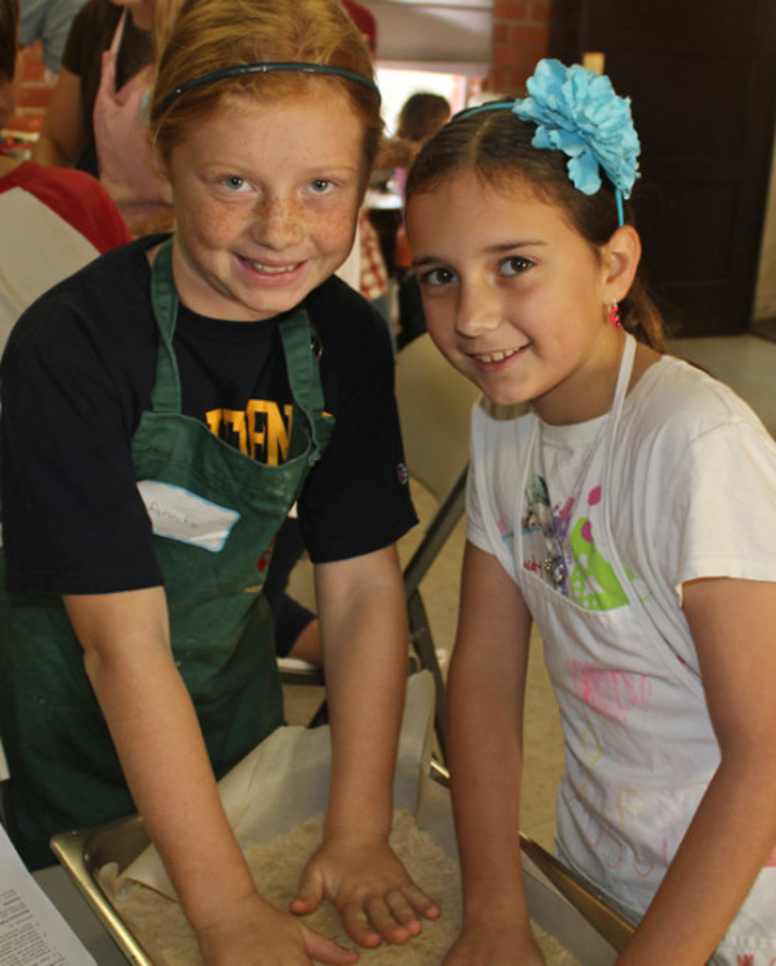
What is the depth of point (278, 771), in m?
0.948
